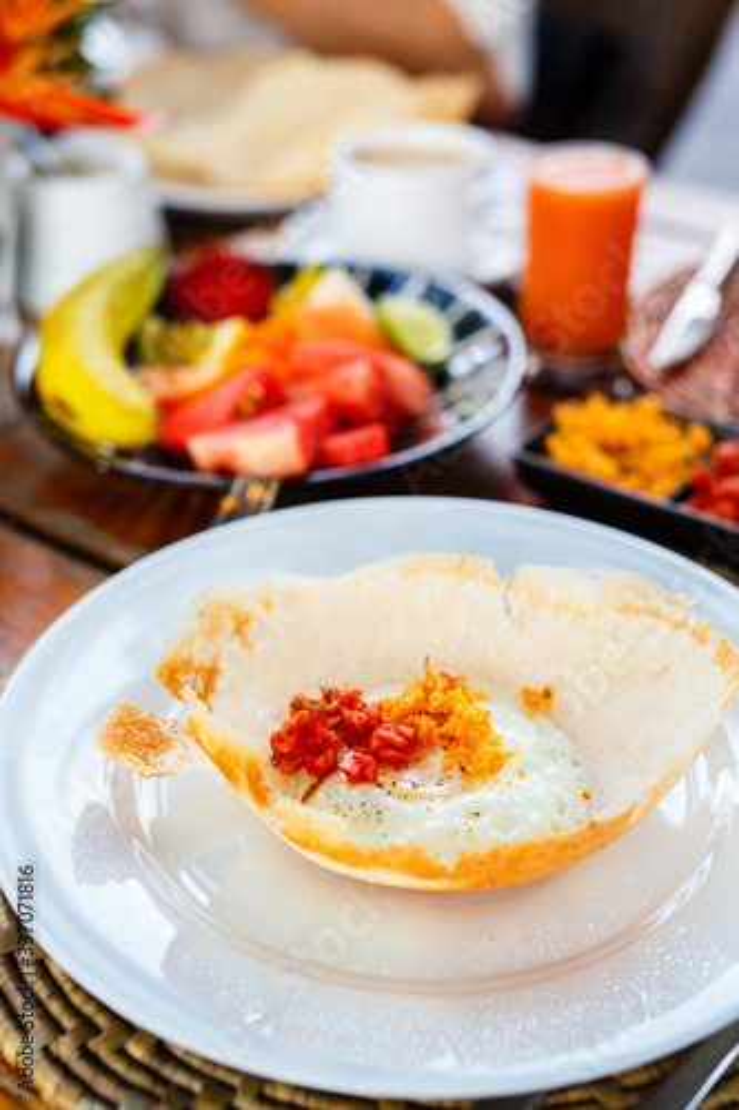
Estimate the camera's range to the watermelon chunk at pixel (258, 447). Answer in cm.
73.4 cm.
Which is closer: the black dish at pixel (427, 436), the white saucer?
The black dish.
Work out whether the spot at (431, 396) or the spot at (160, 769) is the more distant one.
The spot at (431, 396).
Measure the watermelon chunk at pixel (258, 447) to the white saucer at pixel (478, 269), straight line. Answer in cm.
26.3 cm.
Quick one: depth of the glass of orange juice (cm)?
85.8 cm.
Which has the larger depth value, the banana slice or the spot at (626, 687)?
The banana slice.
